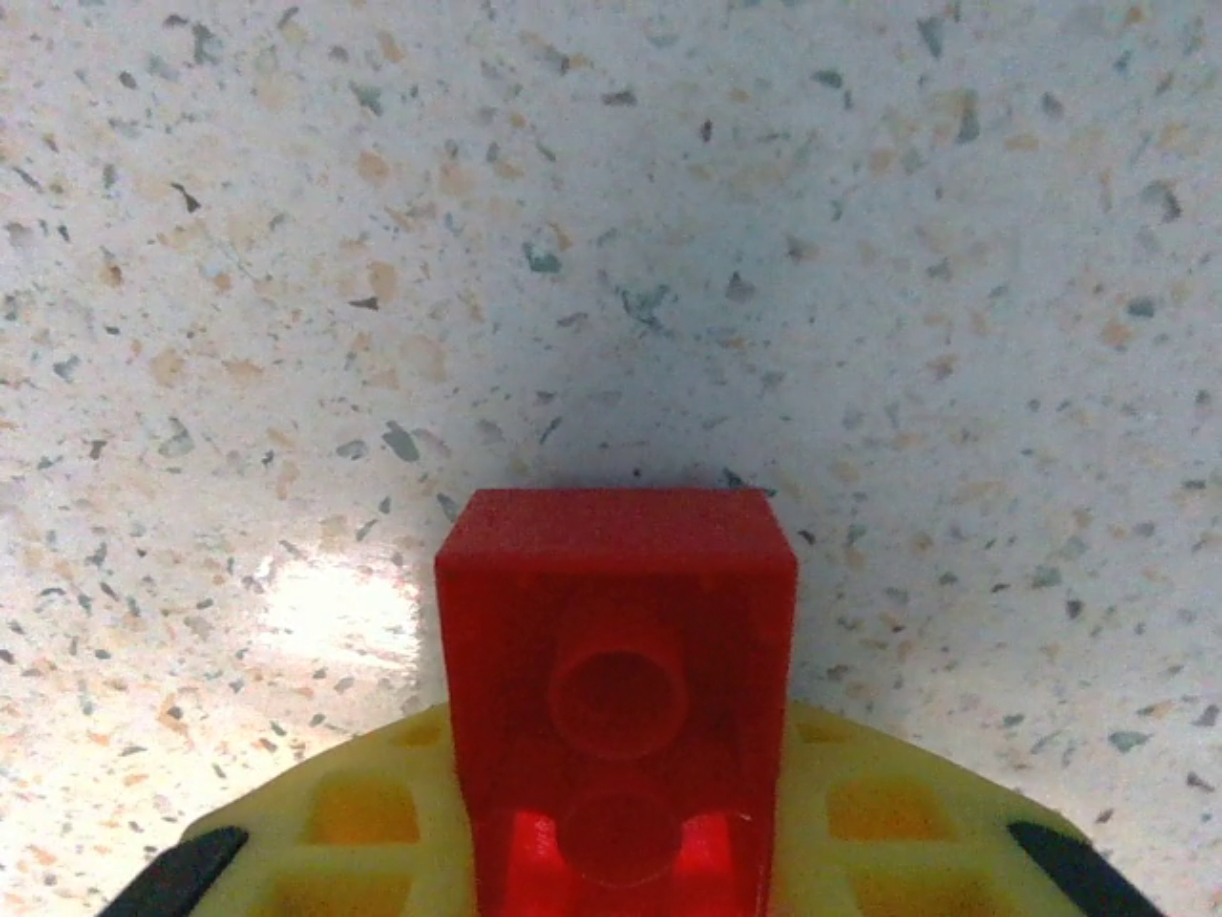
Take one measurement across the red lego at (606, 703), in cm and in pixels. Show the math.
Physical size ≈ 3.0 cm
Endpoints: (451, 703), (783, 703)
Apparent size = 783 - 451 = 332 px
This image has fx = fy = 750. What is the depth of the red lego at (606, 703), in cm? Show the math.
Distance = focal length × physical size / apparent size = 750 × 3.0 / 332 = 6.8 cm
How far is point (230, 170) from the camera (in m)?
0.078
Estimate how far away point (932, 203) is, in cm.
7.6
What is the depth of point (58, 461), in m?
0.089
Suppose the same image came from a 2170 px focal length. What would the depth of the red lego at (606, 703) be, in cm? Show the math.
Distance = focal length × physical size / apparent size = 2170 × 3.0 / 332 = 19.6 cm
